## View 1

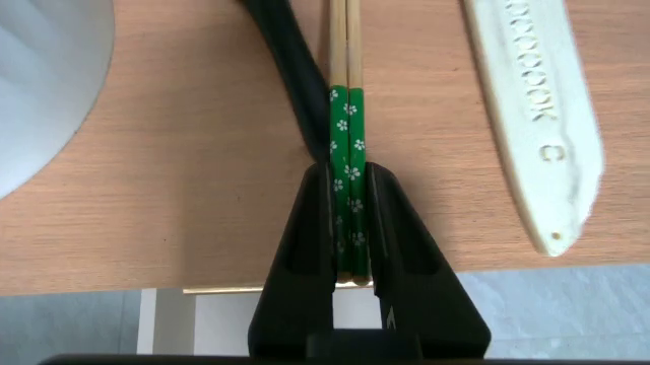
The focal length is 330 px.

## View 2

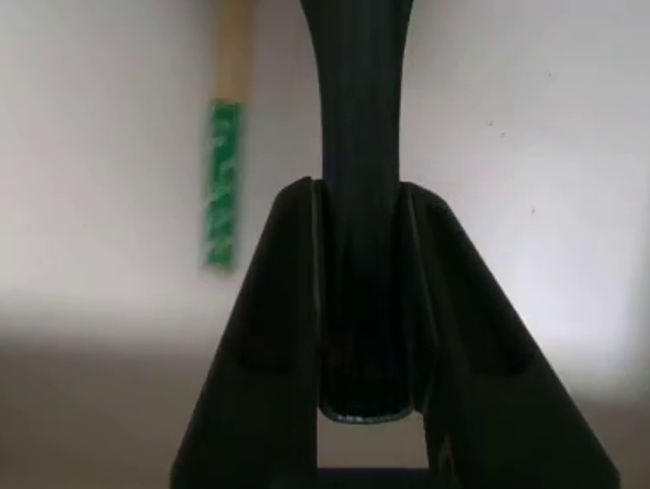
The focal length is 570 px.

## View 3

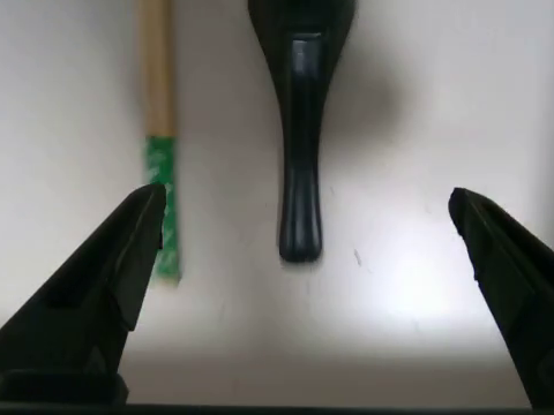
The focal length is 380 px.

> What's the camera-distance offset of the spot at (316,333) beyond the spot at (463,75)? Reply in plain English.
The depth of the spot at (316,333) exceeds that of the spot at (463,75) by 1.5in.
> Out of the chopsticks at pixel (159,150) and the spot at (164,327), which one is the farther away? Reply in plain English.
Comparing the chopsticks at pixel (159,150) with the spot at (164,327), the object at greater depth is the spot at (164,327).
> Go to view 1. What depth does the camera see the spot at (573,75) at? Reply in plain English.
In camera coordinates, the spot at (573,75) has a depth of 6.0in.
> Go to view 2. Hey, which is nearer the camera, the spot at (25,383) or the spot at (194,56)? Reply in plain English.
Looking at the spot at (25,383) and the spot at (194,56), the camera sits closer to the spot at (194,56).
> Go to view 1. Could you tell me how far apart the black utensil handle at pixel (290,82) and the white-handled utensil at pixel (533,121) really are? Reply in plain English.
The black utensil handle at pixel (290,82) and the white-handled utensil at pixel (533,121) are 4.2in apart.
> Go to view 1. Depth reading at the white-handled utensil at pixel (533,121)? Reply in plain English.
The distance from the camera to the white-handled utensil at pixel (533,121) comes out to 5.7in.
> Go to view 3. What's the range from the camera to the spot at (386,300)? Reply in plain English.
The spot at (386,300) sits 7.6in from the camera.
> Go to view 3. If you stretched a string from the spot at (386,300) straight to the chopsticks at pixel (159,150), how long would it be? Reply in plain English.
The real-world distance between the spot at (386,300) and the chopsticks at pixel (159,150) is approximately 5.2in.
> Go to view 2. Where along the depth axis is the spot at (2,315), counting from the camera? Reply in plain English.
From the lens, the spot at (2,315) is about 9.9in away.
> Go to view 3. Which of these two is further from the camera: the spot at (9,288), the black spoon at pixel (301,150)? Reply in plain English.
For the spot at (9,288) versus the black spoon at pixel (301,150), the deeper object is the spot at (9,288).
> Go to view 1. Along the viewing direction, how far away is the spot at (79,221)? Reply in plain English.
Looking through the camera, the spot at (79,221) is about 5.3in away.
